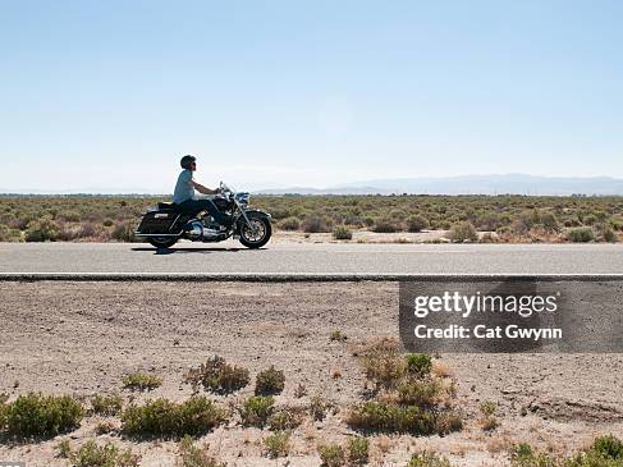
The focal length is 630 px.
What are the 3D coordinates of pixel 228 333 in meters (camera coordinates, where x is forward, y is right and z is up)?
(8.65, -1.13, -1.36)

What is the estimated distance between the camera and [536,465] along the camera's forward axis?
5181 millimetres

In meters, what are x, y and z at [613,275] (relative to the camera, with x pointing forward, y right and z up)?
(10.52, 5.09, -0.71)

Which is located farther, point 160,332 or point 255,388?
point 160,332

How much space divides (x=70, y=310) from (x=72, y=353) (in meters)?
1.35

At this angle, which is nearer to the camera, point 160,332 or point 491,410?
point 491,410

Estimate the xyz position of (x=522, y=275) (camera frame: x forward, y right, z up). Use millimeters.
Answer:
(10297, 3469, -695)

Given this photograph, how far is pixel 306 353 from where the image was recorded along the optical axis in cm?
811

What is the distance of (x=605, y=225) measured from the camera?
91.0ft

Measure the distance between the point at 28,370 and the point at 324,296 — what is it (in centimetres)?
422

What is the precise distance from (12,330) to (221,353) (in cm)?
298

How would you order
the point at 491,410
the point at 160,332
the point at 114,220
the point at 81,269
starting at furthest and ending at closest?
the point at 114,220, the point at 81,269, the point at 160,332, the point at 491,410

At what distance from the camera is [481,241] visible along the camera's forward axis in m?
20.0

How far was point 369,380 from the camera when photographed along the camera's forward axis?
7424mm

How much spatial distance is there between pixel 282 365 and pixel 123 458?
2.60 meters

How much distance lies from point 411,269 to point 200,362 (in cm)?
476

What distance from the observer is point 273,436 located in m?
5.97

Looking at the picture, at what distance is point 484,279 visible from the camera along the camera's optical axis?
33.4ft

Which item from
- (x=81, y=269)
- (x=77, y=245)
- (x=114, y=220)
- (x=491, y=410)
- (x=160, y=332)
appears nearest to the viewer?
(x=491, y=410)

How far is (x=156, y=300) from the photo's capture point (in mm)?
9592

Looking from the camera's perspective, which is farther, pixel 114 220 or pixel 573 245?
pixel 114 220

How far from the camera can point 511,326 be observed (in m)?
8.73

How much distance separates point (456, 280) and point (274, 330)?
321cm
